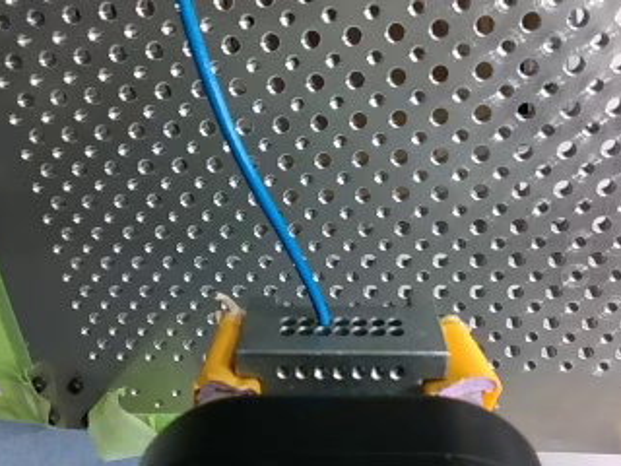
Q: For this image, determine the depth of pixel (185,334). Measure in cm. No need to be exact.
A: 38 centimeters.
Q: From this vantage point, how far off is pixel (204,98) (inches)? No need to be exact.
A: It's roughly 12 inches from the lens.
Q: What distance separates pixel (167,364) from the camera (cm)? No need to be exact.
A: Estimated at 39 centimeters.
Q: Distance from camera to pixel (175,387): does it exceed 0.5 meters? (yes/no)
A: No
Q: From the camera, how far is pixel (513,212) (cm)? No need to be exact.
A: Roughly 30 centimeters.
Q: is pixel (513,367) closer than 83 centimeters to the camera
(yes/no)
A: Yes
